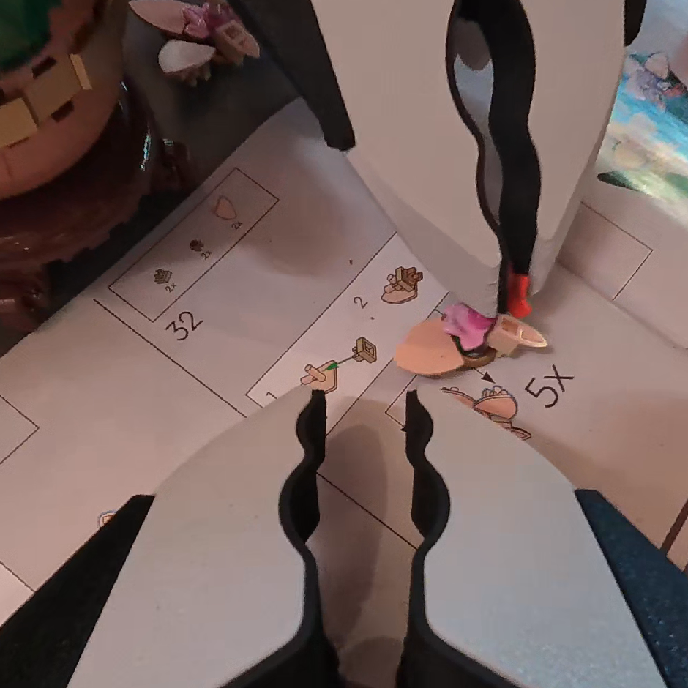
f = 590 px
Out of the point at column 528, row 121 and the point at column 432, row 319, closest to the camera is the point at column 528, row 121.
From the lens, the point at column 552, row 443 is about 16.0 centimetres away.
The Euclidean distance from the point at column 528, row 121 to the point at column 71, row 356 measures 12.7 centimetres.
Looking through the camera, the point at column 182, row 331 is about 16.9 centimetres away.
The vector from the point at column 182, row 331 to the point at column 552, row 443 has a length of 10.8 centimetres.
The camera is separated from the point at column 146, row 298 by 17.3 centimetres.
